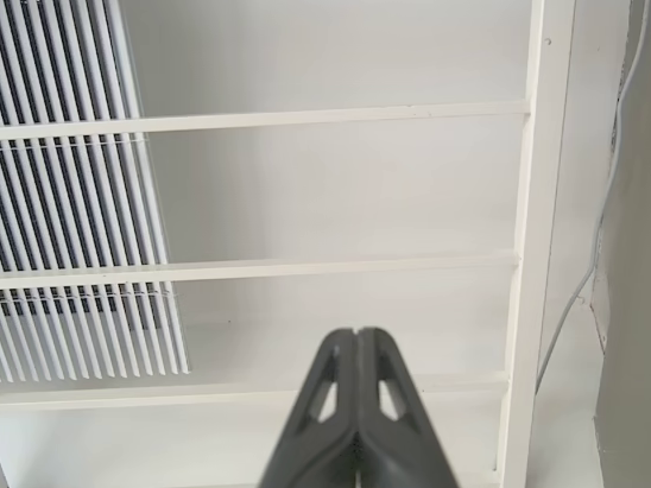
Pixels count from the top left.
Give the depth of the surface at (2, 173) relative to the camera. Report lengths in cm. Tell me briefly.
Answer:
The surface at (2, 173) appears at a camera distance of 80.7 cm.
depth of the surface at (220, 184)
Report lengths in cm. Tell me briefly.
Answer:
The z-distance from the camera to the surface at (220, 184) is 103.9 cm.
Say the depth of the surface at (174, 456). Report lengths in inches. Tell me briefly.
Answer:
Looking through the camera, the surface at (174, 456) is about 40.1 in away.
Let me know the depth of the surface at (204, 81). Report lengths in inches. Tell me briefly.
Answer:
The surface at (204, 81) is at a depth of 39.0 in.
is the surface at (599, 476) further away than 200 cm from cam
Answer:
Nope
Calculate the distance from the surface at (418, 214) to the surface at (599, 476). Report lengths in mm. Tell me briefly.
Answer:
Straight-line distance, the surface at (418, 214) to the surface at (599, 476): 563 mm.
